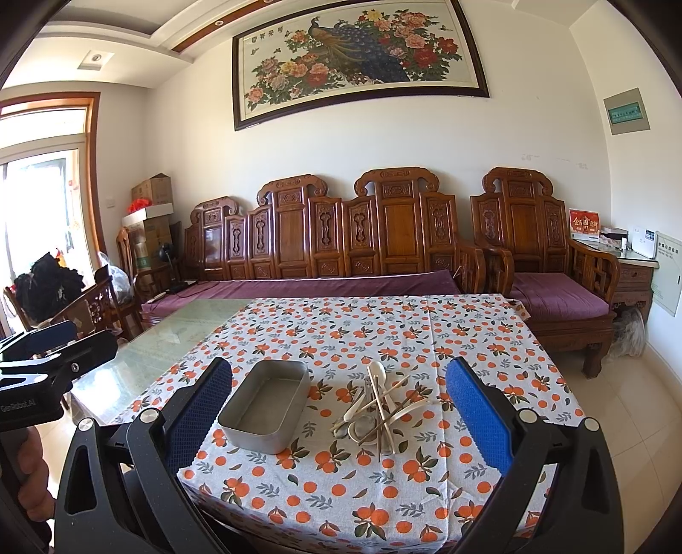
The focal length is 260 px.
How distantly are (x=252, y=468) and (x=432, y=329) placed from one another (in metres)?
0.571

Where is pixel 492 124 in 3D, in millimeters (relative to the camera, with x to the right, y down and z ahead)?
(972, -1042, 1225)

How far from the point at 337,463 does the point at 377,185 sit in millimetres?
1502

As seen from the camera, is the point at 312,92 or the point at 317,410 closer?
the point at 317,410

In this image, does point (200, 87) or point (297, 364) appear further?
point (200, 87)

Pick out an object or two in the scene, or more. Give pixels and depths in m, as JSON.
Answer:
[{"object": "orange-print tablecloth", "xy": [384, 490], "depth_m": 0.285}]

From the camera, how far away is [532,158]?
121.2cm

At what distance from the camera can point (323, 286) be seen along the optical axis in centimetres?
149.7

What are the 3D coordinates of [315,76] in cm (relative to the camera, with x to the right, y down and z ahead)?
(-16.8, -144.4, 136.8)

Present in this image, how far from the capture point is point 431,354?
58.8 cm

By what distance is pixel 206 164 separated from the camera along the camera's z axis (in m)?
1.800

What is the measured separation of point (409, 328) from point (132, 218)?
2276mm

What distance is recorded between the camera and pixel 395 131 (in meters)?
1.418

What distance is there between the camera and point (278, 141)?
5.296ft

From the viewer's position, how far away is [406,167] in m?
1.476

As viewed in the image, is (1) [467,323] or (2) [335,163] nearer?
(1) [467,323]

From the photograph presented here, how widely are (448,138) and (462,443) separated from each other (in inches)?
64.08

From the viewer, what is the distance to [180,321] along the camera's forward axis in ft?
3.060
